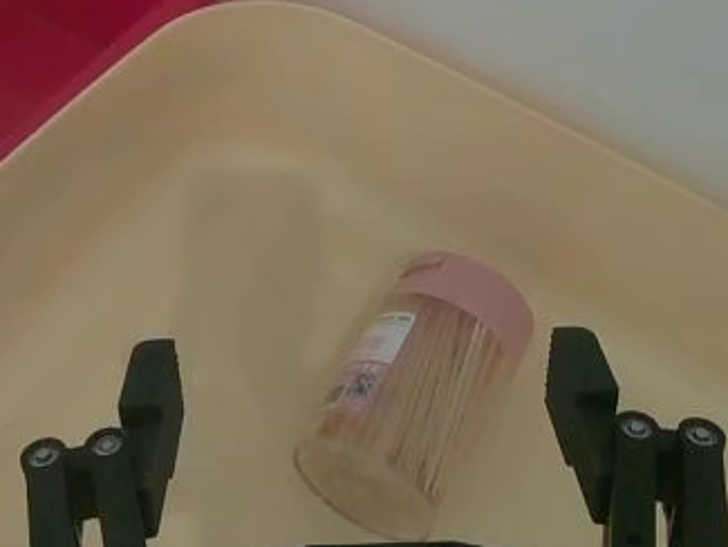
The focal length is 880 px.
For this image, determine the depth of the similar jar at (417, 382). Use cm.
26.3 cm, roughly.
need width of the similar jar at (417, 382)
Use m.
About 0.046 m across.
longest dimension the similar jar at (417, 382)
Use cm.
I'd say 9.0 cm.
